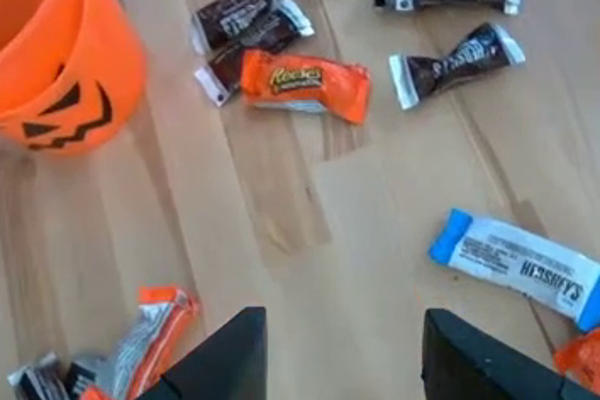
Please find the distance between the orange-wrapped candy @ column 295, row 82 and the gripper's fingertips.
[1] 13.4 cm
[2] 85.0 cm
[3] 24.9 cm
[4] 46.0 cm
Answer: [3]
